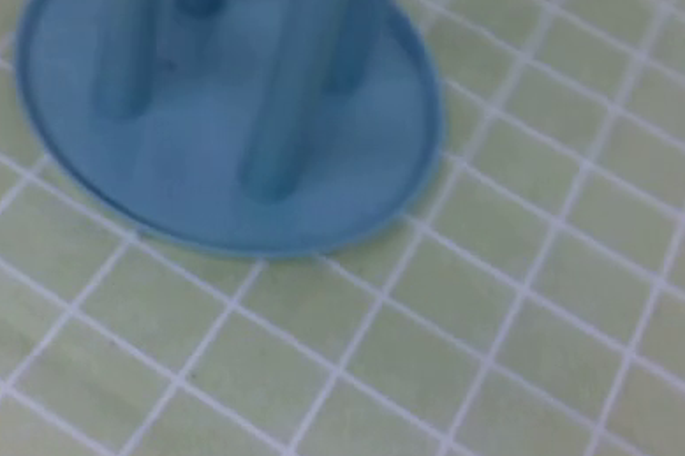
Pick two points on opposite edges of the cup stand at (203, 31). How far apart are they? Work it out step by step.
Physical size: about 18.4 cm
Opposite edges: (18, 31), (416, 31)
Size in pixels = 416 - 18 = 398 px
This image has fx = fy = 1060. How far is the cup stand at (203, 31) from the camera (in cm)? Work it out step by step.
Depth = focal length * physical size / size in pixels = 1060 * 18.4 / 398 = 49.0 cm
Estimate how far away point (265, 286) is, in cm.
42.5
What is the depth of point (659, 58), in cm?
53.8
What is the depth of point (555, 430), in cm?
42.0
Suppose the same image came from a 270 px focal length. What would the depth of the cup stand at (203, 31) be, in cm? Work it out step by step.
Depth = focal length * physical size / size in pixels = 270 * 18.4 / 398 = 12.5 cm
